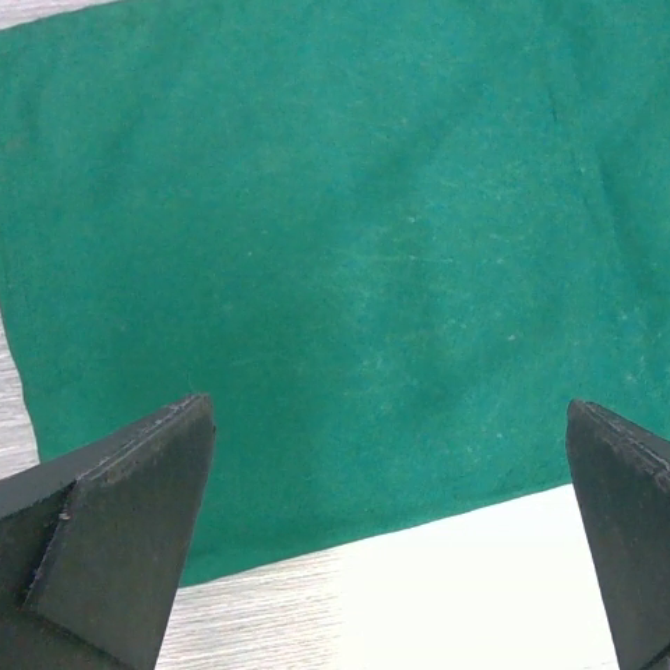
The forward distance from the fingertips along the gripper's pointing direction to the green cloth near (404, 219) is 16cm.
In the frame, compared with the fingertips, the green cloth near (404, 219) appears higher.
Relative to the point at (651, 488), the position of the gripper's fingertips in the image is higher.
